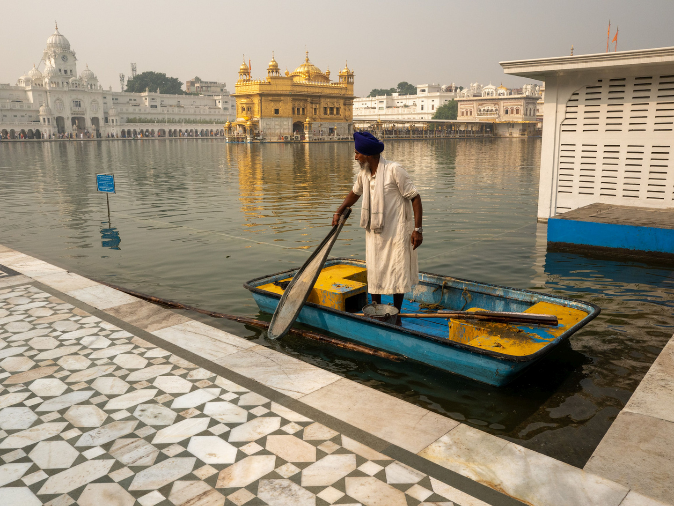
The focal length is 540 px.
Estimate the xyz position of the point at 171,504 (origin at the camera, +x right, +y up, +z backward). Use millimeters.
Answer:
(-741, -1124, -2419)

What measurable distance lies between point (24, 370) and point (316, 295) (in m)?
2.43

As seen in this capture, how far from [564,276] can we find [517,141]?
65861 mm

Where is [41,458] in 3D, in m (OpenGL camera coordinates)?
(-1.52, -1.06, -2.78)

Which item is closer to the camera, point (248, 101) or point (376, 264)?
point (376, 264)

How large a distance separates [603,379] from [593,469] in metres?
1.67

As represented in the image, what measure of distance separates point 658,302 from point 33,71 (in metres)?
92.3

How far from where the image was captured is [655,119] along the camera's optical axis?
8548 mm

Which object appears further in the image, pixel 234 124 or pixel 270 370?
pixel 234 124

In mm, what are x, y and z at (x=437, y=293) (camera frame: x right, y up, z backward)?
(1008, -400, -5378)

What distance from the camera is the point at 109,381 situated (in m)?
3.68

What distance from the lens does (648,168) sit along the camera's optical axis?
8.77 meters

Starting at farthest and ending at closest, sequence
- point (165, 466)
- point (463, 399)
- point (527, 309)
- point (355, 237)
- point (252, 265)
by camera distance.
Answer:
point (355, 237) > point (252, 265) > point (527, 309) > point (463, 399) > point (165, 466)

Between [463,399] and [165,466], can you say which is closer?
[165,466]

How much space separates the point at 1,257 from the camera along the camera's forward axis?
24.0ft

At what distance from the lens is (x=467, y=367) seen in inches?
156

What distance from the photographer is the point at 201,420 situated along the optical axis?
315cm

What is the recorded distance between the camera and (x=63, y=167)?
84.1ft

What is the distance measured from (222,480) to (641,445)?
213cm

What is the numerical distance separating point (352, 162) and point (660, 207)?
21.6 meters

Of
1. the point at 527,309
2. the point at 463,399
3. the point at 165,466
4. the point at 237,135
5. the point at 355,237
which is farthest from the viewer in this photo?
the point at 237,135

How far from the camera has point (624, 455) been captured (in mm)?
2704

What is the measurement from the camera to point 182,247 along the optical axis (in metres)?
8.93
